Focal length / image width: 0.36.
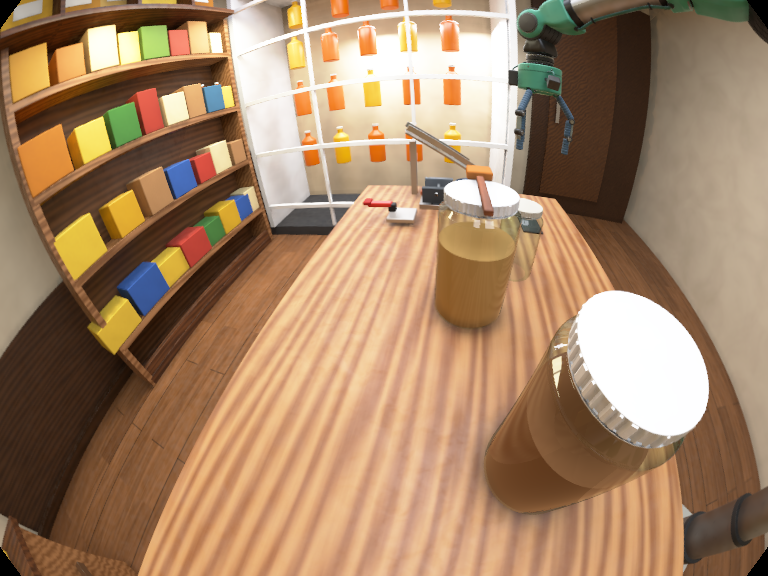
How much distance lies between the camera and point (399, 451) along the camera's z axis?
0.39m

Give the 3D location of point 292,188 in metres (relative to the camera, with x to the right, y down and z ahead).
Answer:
(-1.023, -1.112, 2.872)

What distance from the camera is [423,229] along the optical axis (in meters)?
0.93

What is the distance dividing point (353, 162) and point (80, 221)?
8.748ft

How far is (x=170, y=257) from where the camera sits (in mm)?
1485

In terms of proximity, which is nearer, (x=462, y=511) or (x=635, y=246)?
(x=462, y=511)

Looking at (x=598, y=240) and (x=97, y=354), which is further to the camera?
(x=598, y=240)

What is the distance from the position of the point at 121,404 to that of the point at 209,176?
1.78 metres

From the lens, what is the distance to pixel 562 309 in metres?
0.59

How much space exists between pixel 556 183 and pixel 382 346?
3.06 m

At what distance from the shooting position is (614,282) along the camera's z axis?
1.77 meters

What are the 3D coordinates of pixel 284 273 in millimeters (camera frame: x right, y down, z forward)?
(-811, -118, 2175)

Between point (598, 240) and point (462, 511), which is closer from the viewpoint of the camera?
point (462, 511)

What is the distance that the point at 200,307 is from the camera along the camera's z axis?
1792mm

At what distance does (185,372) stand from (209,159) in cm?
152.6

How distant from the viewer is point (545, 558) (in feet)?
0.70

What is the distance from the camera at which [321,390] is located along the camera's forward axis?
1.613 ft

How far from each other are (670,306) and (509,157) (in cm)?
190.1

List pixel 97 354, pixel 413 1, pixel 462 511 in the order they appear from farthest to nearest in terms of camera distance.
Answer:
pixel 413 1 → pixel 97 354 → pixel 462 511

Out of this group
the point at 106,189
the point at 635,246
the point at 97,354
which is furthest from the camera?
the point at 635,246

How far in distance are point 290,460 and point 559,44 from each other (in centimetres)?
346.2

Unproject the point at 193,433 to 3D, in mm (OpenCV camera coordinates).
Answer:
(-1027, 784, 1116)

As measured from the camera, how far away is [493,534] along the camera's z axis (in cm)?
26.7
